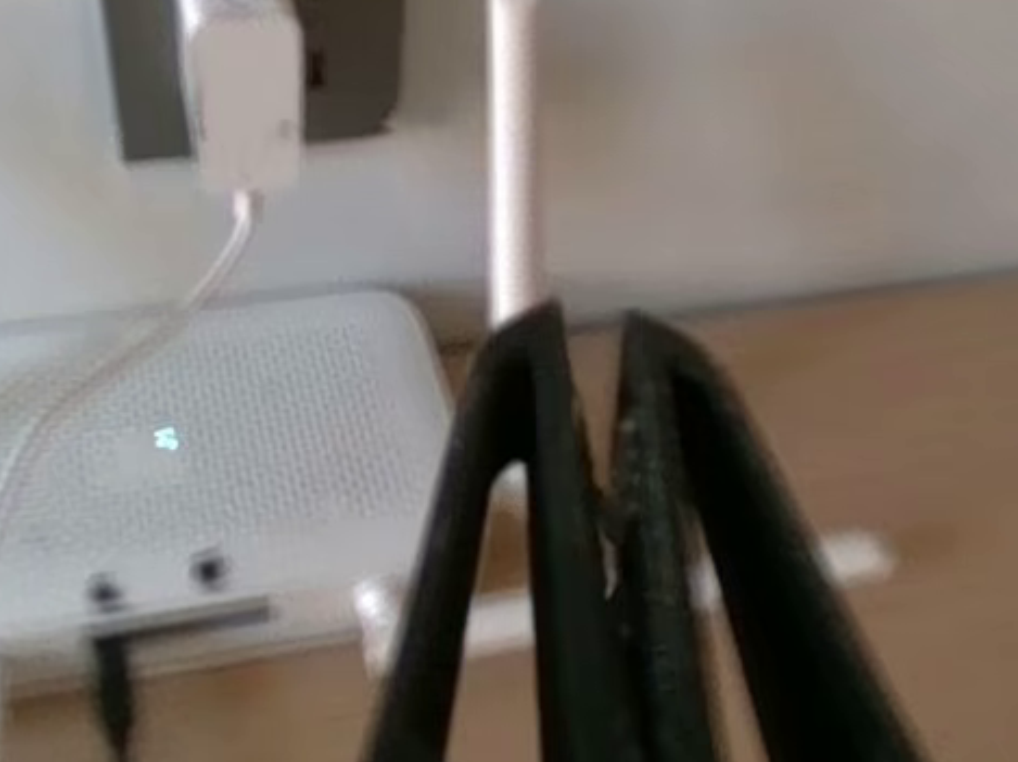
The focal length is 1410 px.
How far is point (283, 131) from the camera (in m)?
0.37
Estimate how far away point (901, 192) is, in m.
0.52
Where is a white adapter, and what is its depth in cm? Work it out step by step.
Pixel: (239, 31)
Edges: (181, 64), (302, 54)
Apparent size = √((302 - 181)² + (64 - 54)²) = 121 px
Real size ≈ 3.0 cm
Distance from the camera = focal length · real size / apparent size = 1410 · 3.0 / 121 = 35.0 cm
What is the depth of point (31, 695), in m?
0.41
